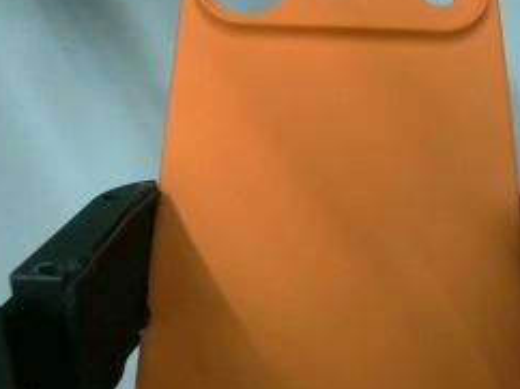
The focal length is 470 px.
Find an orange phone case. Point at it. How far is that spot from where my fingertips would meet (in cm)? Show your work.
Where the fingertips would meet: at (327, 201), depth ≈ 11.2 cm
Orange phone case: at (342, 301), depth ≈ 7.9 cm
Forward = object depth − fingertip depth = 7.9 − 11.2 = -3.3 cm
Right of the fingertips ≈ 0.0 cm
Down from the fingertips ≈ 1.5 cm
Straight-line distance = √(forward² + right² + down²) = √((-3.3)² + 0.0² + 1.5²) = 3.6 cm
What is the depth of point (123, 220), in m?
0.07
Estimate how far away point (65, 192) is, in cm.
17.3
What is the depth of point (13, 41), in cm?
20.0
